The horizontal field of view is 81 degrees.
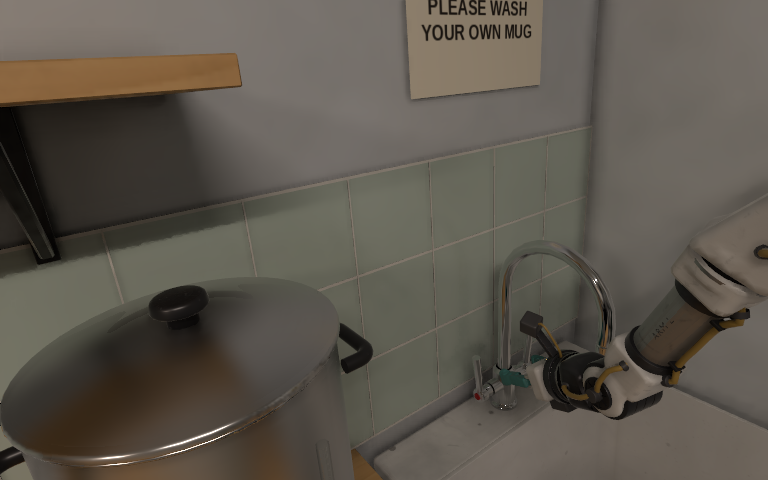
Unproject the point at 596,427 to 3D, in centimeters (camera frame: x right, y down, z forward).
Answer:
(47.1, 41.5, 100.4)

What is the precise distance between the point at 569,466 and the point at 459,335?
40.8 centimetres

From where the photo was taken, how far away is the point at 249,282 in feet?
1.422

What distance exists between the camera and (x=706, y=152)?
792 mm

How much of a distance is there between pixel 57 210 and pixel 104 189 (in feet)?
0.151

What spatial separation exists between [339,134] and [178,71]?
1.095 ft

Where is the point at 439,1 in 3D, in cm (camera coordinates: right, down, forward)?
(8.0, -34.3, 65.2)

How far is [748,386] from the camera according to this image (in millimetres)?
832

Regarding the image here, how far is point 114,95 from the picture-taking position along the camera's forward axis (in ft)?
0.893

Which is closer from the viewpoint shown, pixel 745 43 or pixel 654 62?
pixel 745 43

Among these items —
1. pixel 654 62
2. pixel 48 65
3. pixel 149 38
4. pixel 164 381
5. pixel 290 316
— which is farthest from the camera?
pixel 654 62

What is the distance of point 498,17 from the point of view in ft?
2.378

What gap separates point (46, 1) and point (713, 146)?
95.0 cm

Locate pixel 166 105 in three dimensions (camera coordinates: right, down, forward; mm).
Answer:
(-232, -144, 484)

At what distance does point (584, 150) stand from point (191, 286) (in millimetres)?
858

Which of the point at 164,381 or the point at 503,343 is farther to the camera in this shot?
the point at 503,343

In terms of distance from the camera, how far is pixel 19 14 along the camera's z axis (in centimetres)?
40.1

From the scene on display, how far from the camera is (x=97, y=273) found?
1.573 ft

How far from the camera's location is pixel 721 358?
2.814ft

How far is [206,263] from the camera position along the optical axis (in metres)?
0.544

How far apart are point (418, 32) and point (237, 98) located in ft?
0.920

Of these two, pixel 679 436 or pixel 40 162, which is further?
pixel 679 436

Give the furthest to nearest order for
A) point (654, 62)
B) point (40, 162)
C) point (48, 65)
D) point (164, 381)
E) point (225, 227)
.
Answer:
point (654, 62) → point (225, 227) → point (40, 162) → point (164, 381) → point (48, 65)
